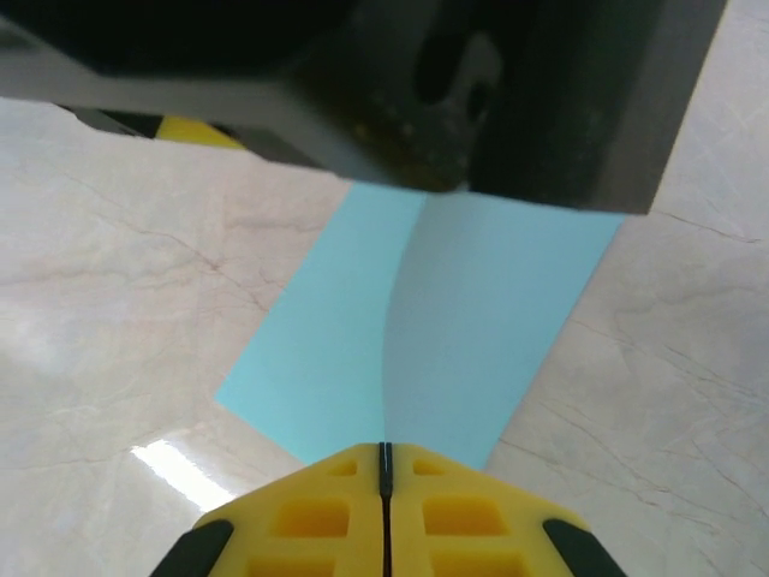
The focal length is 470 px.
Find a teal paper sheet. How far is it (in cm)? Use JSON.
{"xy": [412, 329], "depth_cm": 17.3}
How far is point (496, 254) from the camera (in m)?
0.18
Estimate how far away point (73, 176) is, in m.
0.20
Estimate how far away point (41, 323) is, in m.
0.19
